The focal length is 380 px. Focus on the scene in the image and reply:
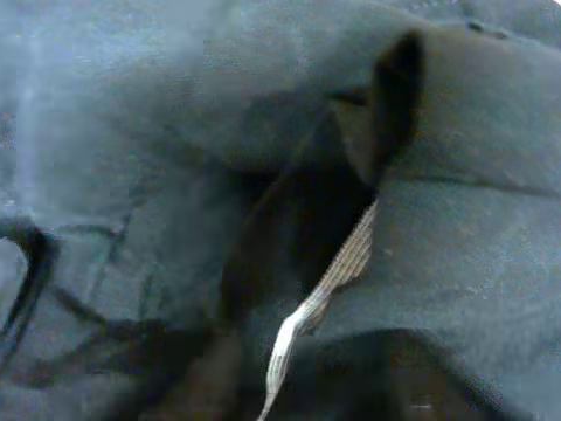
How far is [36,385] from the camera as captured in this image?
0.121 metres

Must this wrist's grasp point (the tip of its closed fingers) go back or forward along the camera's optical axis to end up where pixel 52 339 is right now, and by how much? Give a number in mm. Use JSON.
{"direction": "forward", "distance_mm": 25}

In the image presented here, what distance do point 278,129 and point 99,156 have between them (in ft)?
0.175

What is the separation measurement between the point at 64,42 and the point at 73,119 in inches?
0.84

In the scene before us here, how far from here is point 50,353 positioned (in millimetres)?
120

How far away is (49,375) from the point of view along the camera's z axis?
0.120 metres

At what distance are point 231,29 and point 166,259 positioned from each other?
0.070m

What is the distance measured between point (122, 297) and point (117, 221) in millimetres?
23

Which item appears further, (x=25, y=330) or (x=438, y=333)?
(x=25, y=330)

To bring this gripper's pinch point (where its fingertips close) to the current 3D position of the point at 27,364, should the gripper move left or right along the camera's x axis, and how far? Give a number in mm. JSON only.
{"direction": "left", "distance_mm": 84}

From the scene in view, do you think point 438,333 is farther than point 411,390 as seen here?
Yes

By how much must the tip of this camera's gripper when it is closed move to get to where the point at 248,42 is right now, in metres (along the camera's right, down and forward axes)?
(-0.017, -0.083, 0.016)

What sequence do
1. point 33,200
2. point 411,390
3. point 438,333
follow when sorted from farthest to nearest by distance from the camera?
point 33,200 → point 438,333 → point 411,390

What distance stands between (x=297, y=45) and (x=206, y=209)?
0.056 metres

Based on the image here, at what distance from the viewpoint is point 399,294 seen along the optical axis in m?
0.092

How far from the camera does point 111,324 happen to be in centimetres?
11.8

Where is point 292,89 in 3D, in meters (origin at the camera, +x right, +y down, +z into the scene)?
(0.004, -0.035, 0.111)

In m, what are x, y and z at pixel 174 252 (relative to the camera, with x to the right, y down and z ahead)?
(-0.032, 0.013, 0.118)

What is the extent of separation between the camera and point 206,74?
0.110 m

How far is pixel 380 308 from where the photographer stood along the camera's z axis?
9.2 cm

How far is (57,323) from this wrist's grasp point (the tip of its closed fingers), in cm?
7.9

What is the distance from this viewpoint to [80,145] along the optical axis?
0.380 ft

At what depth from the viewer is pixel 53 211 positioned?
0.389 feet

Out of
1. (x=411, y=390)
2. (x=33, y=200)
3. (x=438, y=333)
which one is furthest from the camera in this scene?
(x=33, y=200)

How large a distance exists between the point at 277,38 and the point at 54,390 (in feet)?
0.411

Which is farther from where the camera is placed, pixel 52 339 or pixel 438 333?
pixel 52 339

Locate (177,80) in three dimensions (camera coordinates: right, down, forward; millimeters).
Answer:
(-29, -37, 110)
